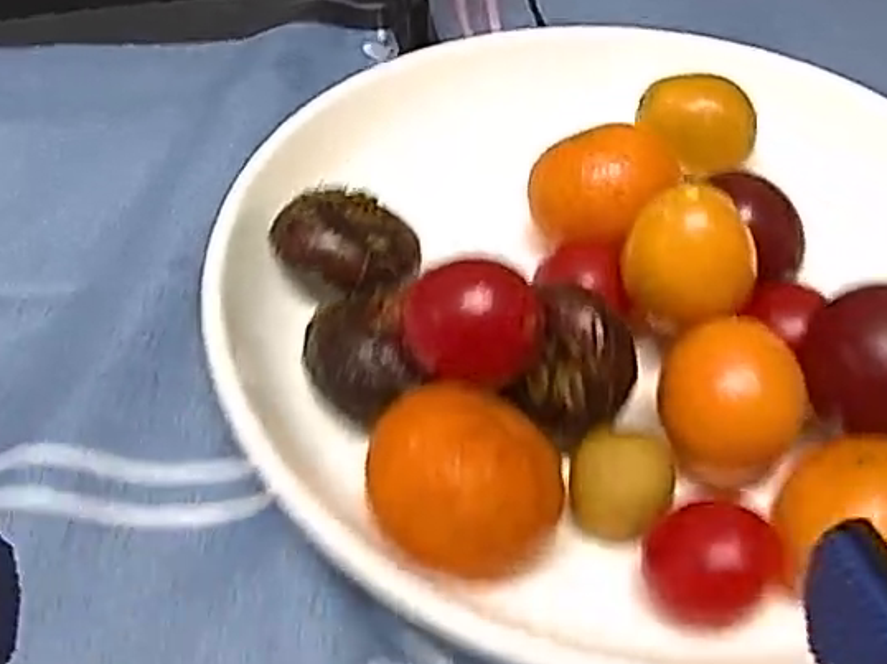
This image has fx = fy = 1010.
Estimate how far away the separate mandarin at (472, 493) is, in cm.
21.6
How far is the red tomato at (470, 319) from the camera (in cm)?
22.5
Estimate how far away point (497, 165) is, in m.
0.34
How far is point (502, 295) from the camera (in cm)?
22.3
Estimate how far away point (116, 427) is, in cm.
25.9
